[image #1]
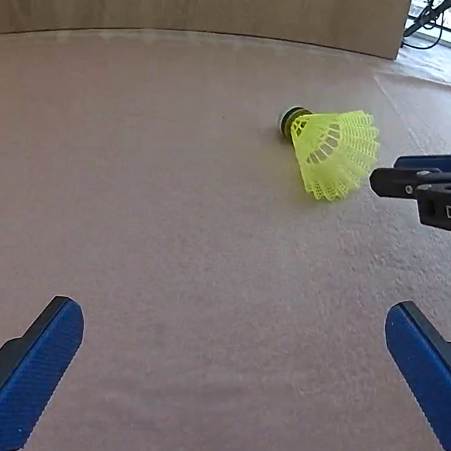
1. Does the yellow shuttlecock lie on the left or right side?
Right
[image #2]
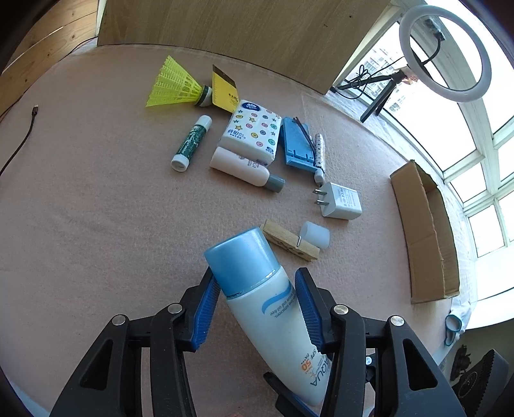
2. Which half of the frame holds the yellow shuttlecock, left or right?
Left
